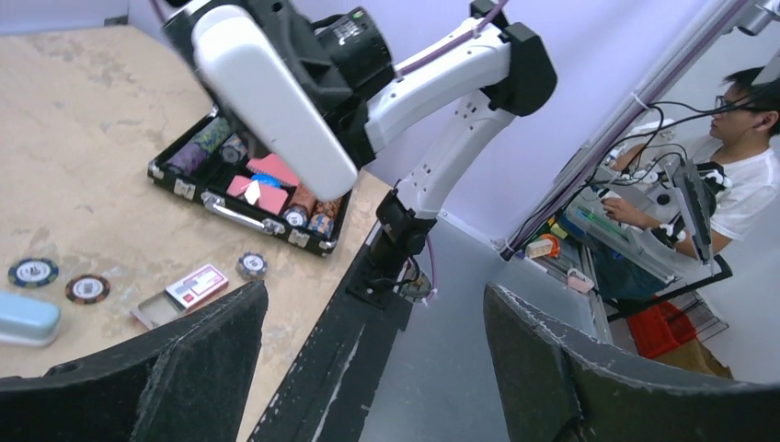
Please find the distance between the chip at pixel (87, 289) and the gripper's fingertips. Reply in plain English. The chip at pixel (87, 289) is 44.7 centimetres away.
